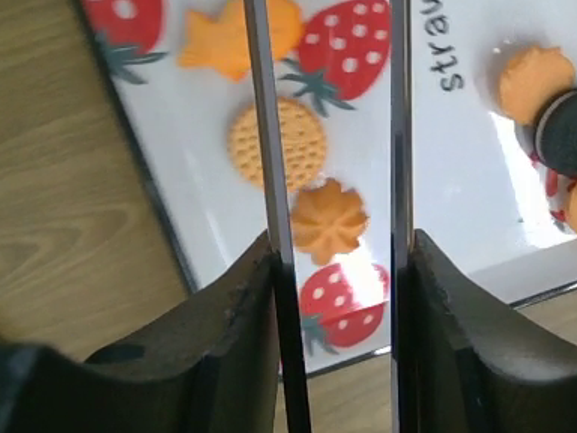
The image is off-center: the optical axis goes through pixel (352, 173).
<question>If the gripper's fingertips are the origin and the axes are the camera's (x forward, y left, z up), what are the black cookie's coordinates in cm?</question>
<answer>(14.5, -11.5, 3.8)</answer>
